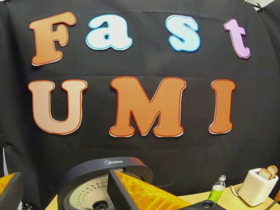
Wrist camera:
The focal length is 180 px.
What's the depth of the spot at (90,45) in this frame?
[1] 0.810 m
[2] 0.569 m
1
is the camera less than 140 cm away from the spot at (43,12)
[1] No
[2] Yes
2
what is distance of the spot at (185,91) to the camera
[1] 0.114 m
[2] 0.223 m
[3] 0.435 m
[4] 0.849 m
4
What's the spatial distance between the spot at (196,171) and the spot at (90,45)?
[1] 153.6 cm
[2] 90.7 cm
2
